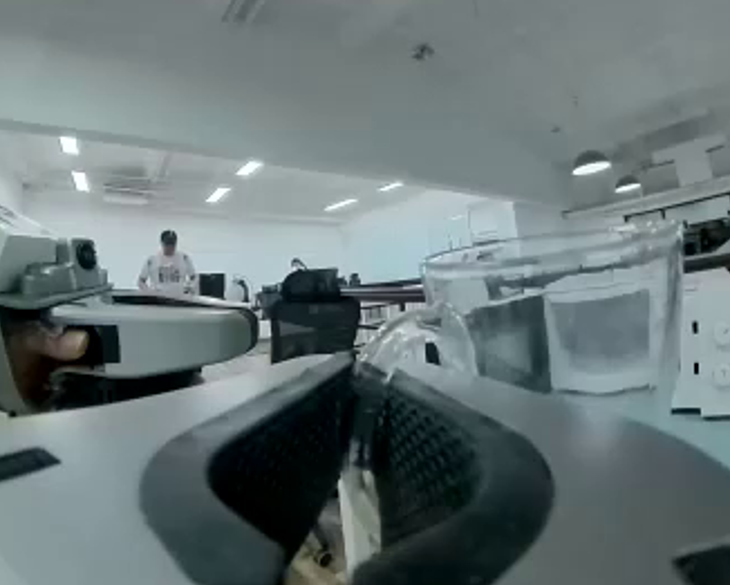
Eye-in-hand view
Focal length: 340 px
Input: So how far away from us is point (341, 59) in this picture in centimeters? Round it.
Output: The depth is 278 centimetres.
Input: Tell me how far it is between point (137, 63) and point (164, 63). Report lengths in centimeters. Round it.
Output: roughly 22 centimetres
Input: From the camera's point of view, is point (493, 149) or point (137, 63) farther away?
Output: Point (493, 149) sits farther back.
